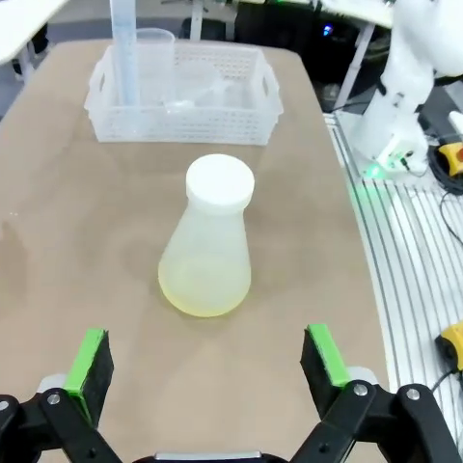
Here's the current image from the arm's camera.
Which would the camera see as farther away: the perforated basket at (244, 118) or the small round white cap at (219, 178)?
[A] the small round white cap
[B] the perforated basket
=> B
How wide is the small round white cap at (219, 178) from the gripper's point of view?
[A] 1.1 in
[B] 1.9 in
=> B
